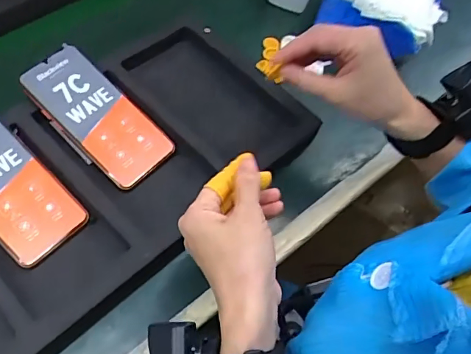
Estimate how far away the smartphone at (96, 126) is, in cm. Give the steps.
Opposite edges: (41, 63), (150, 172)
Real size parallel to the image plane ≈ 15.9 cm
Apparent size = √((150 − 41)² + (172 − 63)²) = 154 px
Focal length ≈ 470 px
Depth = focal length × real size / apparent size = 470 × 15.9 / 154 = 48.5 cm
